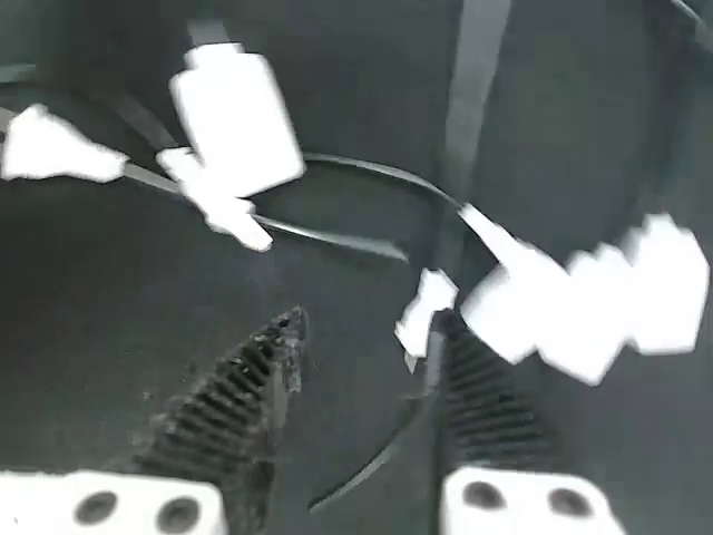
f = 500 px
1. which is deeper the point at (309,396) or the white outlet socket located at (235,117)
the point at (309,396)
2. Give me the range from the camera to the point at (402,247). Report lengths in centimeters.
roughly 24.1 cm
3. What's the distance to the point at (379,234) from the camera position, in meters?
roughly 0.237 m
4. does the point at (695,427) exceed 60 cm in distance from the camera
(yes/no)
no
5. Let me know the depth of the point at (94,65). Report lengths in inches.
roughly 7.9 in
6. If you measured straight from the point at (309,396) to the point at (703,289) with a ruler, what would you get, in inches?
roughly 8.3 in
